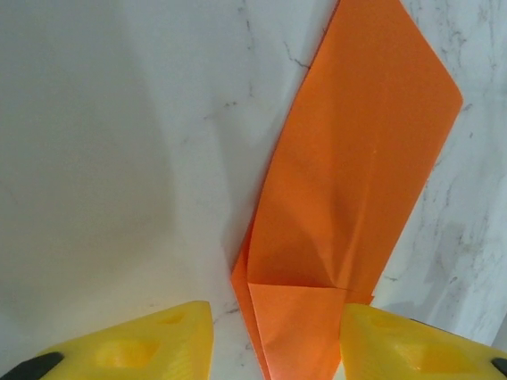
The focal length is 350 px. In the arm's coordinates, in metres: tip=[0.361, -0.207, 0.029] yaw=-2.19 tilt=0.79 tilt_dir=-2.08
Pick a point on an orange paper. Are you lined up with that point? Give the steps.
Orange paper: pixel (377, 104)
Going straight down, the gripper lands at: (238, 293)
Offset right in the image ~ 0.063 m
Offset up in the image ~ 0.050 m
Image right, in the arm's axes = (cos(yaw), sin(yaw)) = (cos(-2.19), sin(-2.19)) = (-0.580, -0.814)
Image up, in the arm's axes = (-sin(yaw), cos(yaw)) = (0.814, -0.580)
Move = offset right * image right + offset up * image up = 0.063 * (-0.580, -0.814) + 0.050 * (0.814, -0.580) = (0.004, -0.080) m
New position = tip + move = (0.361, -0.207) + (0.004, -0.080) = (0.365, -0.287) m
Length of the move = sqrt(0.004**2 + (-0.080)**2) = 0.080 m
Lined up (within 0.02 m)? 0.080 >= 0.02, so no
